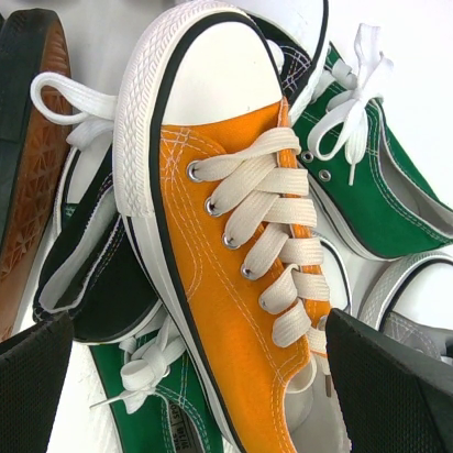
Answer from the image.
**Which way would a fan aimed from the orange shoe at pixel x=211, y=189 at the green shoe at pixel x=383, y=206 push the air, left or right as seen by the camera?**
right

**Starting from the centre of the picture, which direction leads away from the green shoe at pixel x=383, y=206, left or right?**
left

